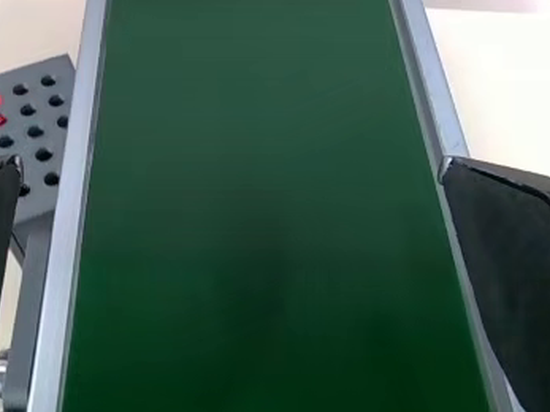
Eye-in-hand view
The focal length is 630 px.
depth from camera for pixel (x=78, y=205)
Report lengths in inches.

5.2 in

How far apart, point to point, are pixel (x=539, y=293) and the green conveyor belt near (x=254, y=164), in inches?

2.8 in

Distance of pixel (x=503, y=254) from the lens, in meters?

0.094 m

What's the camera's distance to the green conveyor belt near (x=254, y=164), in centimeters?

14.2 cm

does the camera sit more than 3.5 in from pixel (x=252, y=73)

yep

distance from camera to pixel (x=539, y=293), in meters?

0.085 m

